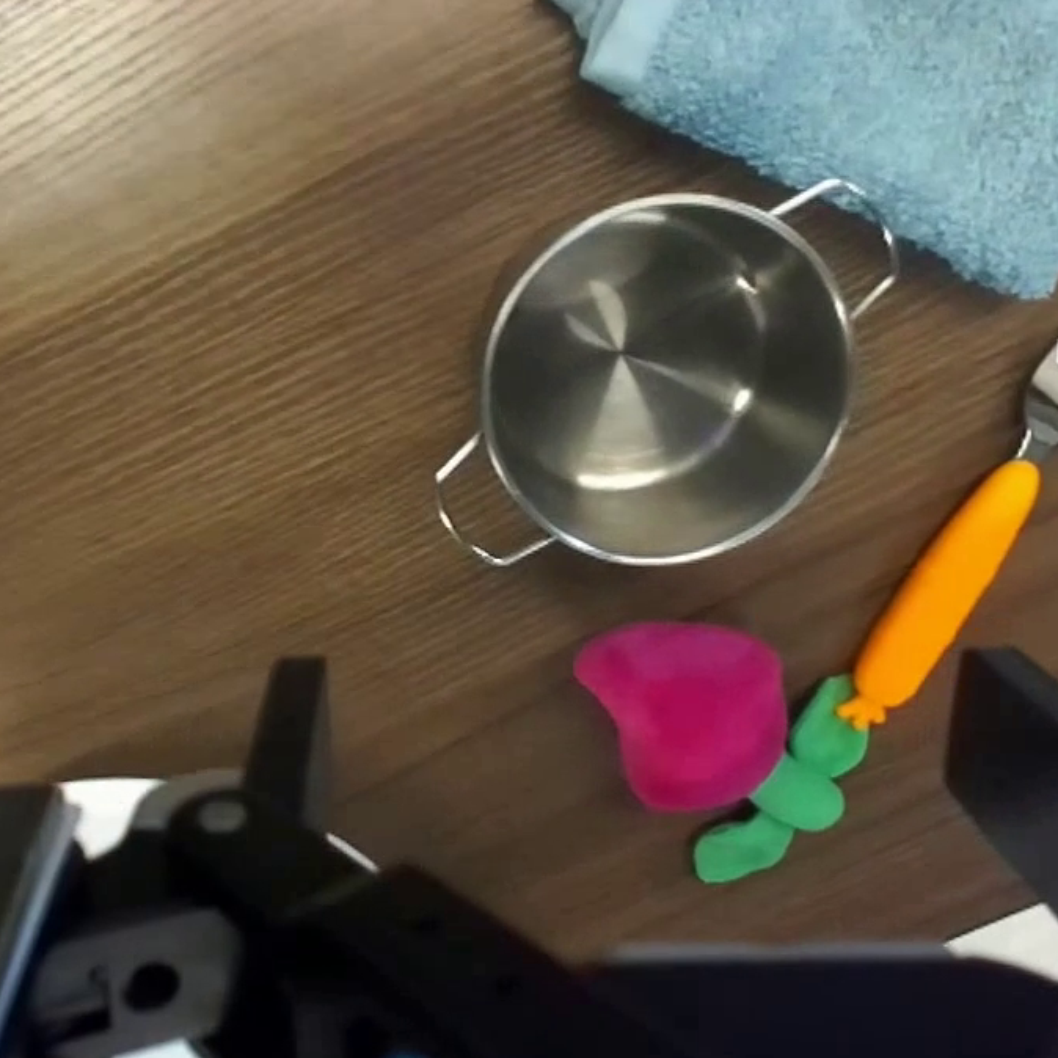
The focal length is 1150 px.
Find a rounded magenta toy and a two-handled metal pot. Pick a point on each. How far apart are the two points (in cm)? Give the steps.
Rounded magenta toy: pixel (689, 715), depth ≈ 35.3 cm
Two-handled metal pot: pixel (666, 377), depth ≈ 36.3 cm
Gap in the image plane ≈ 10.5 cm
Depth gap = 36.3 - 35.3 = 1.0 cm
Straight-line distance = sqrt(gap in the image plane^2 + depth gap^2) = sqrt(10.5^2 + 1.0^2) = 10.5 cm
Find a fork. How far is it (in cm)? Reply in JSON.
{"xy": [944, 589], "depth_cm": 38.3}
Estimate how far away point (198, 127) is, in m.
0.341
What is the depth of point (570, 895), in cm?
43.2
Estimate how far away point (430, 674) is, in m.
0.401
